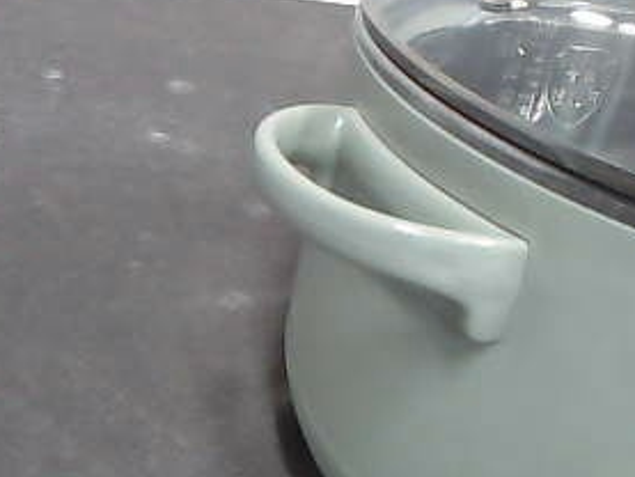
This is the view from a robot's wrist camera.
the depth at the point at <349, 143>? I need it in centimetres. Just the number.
25.2
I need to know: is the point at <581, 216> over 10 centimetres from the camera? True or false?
true
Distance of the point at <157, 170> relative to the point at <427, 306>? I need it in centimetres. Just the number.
28.5
